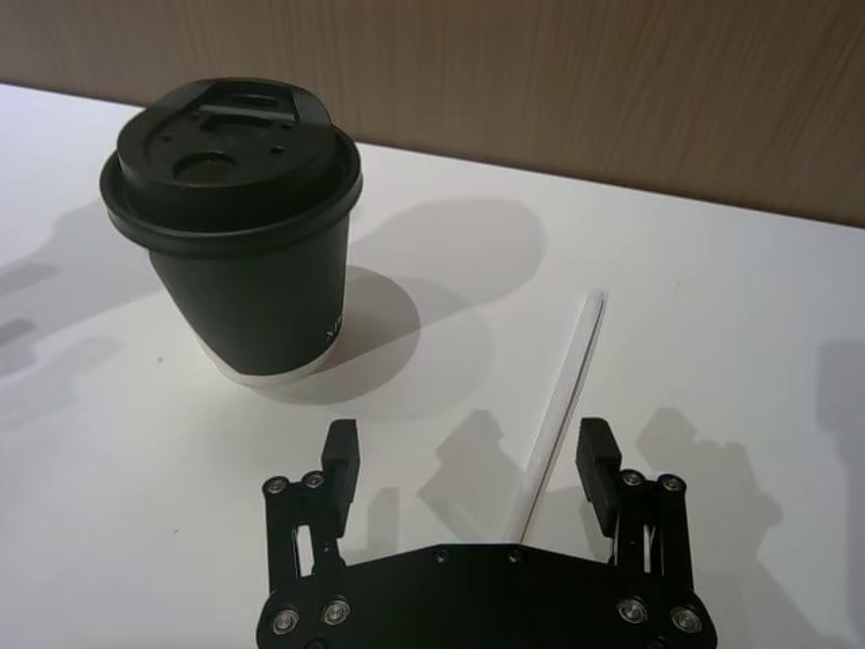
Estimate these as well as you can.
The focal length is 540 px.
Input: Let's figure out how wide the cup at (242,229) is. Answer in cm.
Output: around 8.6cm
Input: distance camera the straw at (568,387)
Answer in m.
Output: around 0.251m
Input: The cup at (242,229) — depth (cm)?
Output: around 16.6cm
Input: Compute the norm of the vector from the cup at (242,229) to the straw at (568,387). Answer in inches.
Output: around 6.3in
